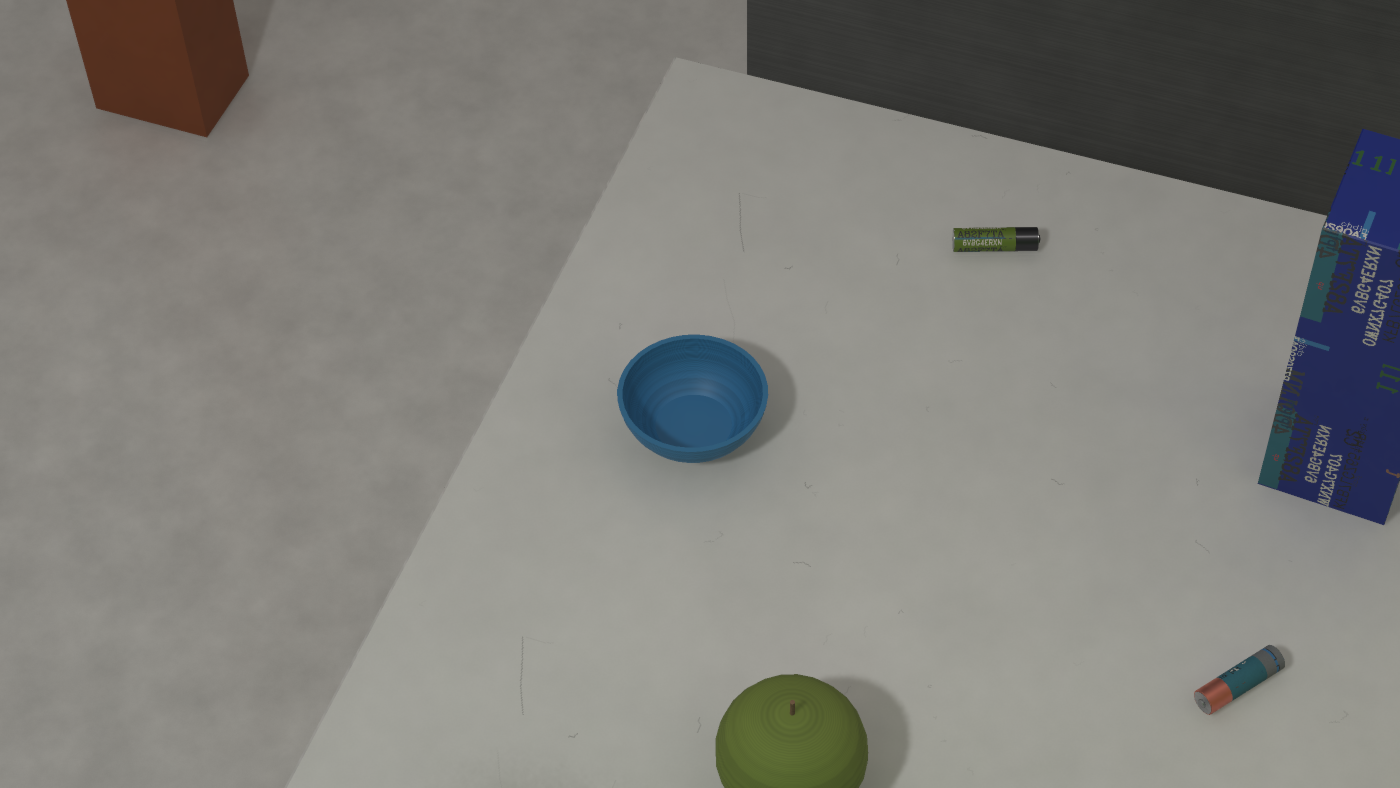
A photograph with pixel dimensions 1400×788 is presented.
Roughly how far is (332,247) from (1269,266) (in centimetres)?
129.0

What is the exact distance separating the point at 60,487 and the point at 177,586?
0.554 feet

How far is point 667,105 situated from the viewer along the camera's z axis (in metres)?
1.607

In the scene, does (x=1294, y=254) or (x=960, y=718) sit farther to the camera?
(x=1294, y=254)

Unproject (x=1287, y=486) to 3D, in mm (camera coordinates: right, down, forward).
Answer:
(321, 51, 1403)

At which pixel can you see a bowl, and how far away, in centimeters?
(692, 397), 145.3 centimeters

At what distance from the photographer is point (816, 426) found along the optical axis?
56.85 inches

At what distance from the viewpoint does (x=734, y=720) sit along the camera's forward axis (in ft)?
4.114

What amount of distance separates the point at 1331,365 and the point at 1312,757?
200 mm

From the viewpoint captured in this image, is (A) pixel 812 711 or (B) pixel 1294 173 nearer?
(A) pixel 812 711

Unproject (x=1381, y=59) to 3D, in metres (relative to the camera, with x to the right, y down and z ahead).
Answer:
(0.439, -0.215, 1.652)

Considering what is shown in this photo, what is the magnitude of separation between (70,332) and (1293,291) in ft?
4.619

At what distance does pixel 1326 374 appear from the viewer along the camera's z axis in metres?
1.326

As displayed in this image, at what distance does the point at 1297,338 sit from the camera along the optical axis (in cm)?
131.5

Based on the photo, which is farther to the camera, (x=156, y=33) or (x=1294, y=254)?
(x=156, y=33)

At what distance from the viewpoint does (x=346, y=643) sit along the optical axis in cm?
228.9

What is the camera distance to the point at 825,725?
4.076 feet

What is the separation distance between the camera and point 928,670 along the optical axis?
134.1 cm
